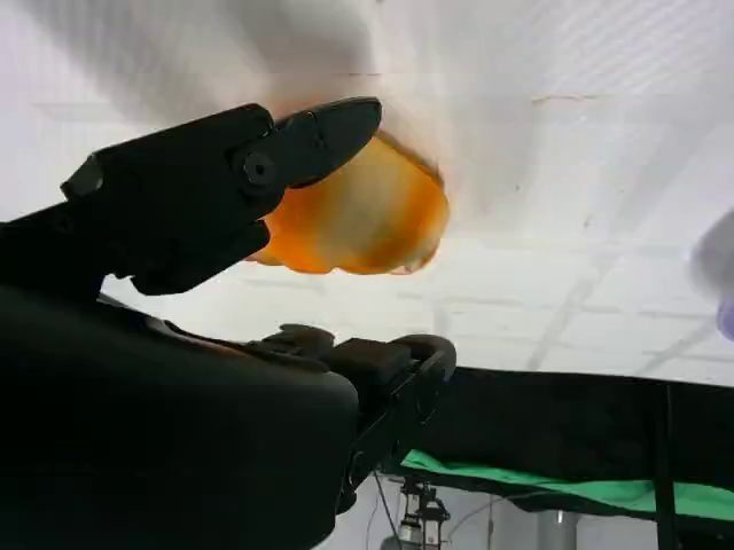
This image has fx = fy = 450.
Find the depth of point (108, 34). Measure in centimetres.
15.3cm
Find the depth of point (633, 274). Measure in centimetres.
23.8cm
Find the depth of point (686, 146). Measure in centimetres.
15.0cm
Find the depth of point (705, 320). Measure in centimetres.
27.7cm
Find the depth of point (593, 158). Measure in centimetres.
16.3cm
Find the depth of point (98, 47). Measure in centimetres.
16.0cm
